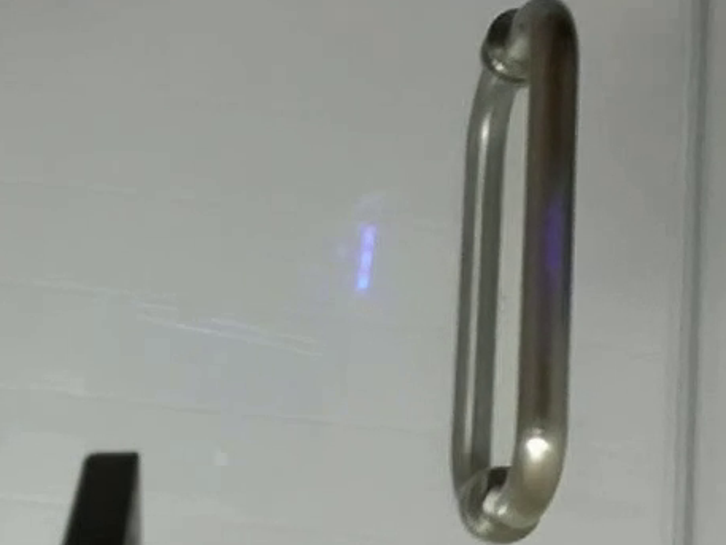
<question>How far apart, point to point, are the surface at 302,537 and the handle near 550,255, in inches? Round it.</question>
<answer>29in</answer>
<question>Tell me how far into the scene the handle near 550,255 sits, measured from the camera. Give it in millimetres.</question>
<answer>453mm</answer>
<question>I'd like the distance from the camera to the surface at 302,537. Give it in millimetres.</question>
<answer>1116mm</answer>
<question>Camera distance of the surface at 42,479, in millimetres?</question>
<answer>1100mm</answer>
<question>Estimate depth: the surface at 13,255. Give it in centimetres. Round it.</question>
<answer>113cm</answer>
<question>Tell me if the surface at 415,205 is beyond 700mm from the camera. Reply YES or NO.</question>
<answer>YES</answer>
